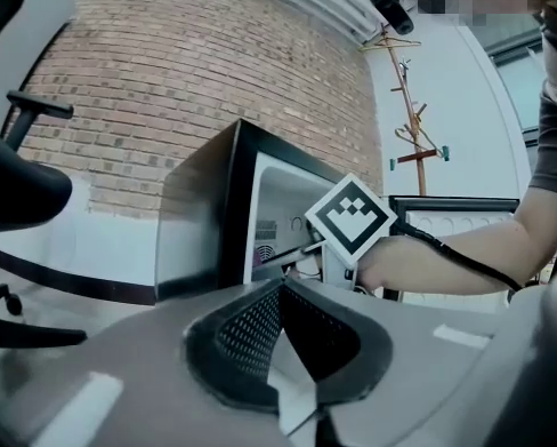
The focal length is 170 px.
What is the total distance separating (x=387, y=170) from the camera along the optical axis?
4.330 ft

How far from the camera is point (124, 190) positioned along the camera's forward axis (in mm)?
561

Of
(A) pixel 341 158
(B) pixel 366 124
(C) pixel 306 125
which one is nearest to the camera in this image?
(C) pixel 306 125

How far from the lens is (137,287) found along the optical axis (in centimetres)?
56.3

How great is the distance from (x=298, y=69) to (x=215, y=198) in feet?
4.263

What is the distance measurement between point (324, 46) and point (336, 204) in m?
1.761

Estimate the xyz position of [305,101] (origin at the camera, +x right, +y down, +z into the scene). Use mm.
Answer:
(173, -784, 932)

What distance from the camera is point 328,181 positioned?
0.196 metres

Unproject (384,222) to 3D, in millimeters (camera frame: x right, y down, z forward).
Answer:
(95, 1, 142)

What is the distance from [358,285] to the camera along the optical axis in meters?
0.179

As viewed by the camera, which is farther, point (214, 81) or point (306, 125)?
point (306, 125)

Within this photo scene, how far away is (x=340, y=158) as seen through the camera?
1.090 metres

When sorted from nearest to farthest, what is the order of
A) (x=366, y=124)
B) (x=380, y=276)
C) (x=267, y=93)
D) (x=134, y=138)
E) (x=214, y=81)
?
(x=380, y=276)
(x=134, y=138)
(x=214, y=81)
(x=267, y=93)
(x=366, y=124)

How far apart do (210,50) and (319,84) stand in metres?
0.769

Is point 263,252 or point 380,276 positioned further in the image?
point 263,252

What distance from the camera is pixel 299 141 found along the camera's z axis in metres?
0.927

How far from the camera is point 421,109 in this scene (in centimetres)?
52.5

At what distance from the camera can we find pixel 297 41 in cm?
87.3

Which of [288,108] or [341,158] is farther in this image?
[341,158]

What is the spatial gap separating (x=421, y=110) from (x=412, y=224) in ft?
2.085

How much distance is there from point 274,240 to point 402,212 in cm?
30.6

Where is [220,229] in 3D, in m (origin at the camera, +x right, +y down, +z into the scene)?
(-0.038, 0.004, 0.112)

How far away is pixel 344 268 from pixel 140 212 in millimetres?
768
